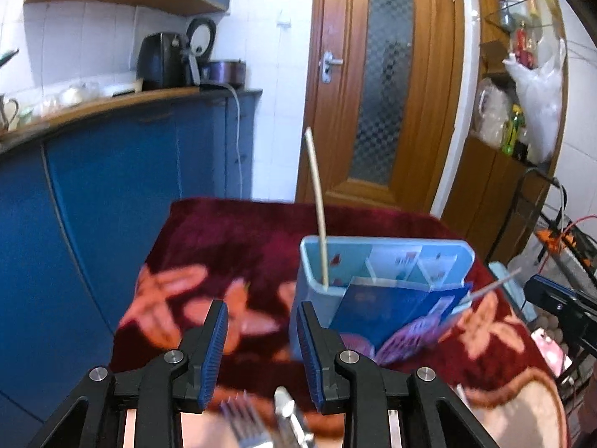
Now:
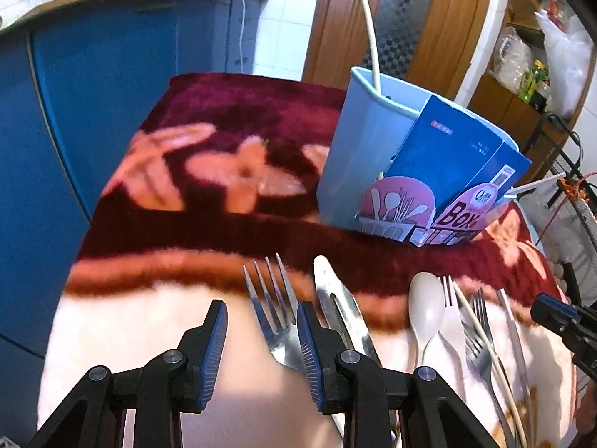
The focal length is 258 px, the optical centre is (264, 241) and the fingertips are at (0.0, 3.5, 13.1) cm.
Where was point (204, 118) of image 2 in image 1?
[198, 259]
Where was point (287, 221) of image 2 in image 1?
[260, 359]
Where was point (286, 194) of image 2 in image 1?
[263, 332]
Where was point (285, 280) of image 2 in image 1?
[253, 406]
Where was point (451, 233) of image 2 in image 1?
[401, 352]
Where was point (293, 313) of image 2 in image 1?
[257, 428]
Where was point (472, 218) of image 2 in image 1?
[419, 339]
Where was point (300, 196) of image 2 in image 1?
[275, 333]
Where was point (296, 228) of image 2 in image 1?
[266, 365]
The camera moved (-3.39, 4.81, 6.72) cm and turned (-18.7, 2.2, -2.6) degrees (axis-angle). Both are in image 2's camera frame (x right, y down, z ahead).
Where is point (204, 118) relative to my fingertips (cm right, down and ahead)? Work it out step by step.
Same point in image 1: (198, 259)
Lens distortion: too large to triangulate
Depth by eye ≈ 26.1 cm
Right of the camera ≈ -6.8 cm
Down from the camera ≈ -13.8 cm
From the fingertips = (right, down, depth) − fingertips = (-6.8, -13.8, 26.1) − (0.0, 3.5, 13.1) = (-6.8, -17.3, 13.0) cm
Between the fingers? no
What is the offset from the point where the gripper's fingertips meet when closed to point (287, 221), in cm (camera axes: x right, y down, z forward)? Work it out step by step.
Same point in image 1: (260, 359)
Lens distortion: too large to triangulate
Depth by eye ≈ 18.2 cm
Right of the camera = (x − centre x) × depth ÷ focal length = (287 − 264) × 18.2 ÷ 258 = 1.6 cm
Down from the camera = (y − centre y) × depth ÷ focal length = (221 − 241) × 18.2 ÷ 258 = -1.4 cm
From the fingertips = (right, down, depth) − fingertips = (1.6, -1.4, 18.2) − (0.0, 3.5, 13.1) = (1.6, -4.9, 5.1) cm
Between the fingers? no
